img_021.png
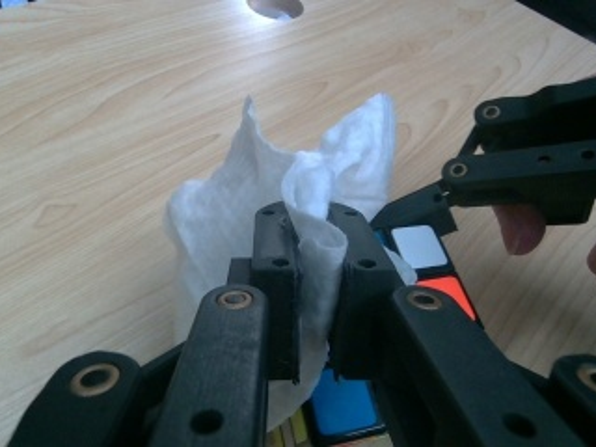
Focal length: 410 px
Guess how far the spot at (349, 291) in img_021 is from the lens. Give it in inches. 2.9 inches
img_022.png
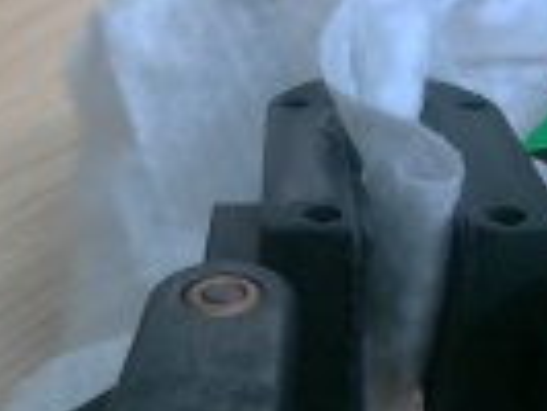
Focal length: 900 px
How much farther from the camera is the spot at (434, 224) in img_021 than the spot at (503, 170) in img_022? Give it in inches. 2.3 inches
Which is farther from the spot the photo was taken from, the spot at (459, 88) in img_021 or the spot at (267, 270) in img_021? the spot at (459, 88) in img_021
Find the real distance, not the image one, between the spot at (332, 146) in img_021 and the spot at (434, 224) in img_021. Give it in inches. 2.1 inches
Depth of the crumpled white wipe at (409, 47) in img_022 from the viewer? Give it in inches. 3.6 inches
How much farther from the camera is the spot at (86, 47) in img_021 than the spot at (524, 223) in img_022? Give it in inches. 7.7 inches
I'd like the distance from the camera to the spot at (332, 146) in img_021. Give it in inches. 4.2 inches
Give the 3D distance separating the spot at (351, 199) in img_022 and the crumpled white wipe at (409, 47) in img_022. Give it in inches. 0.8 inches
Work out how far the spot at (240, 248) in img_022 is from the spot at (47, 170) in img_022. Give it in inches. 4.9 inches
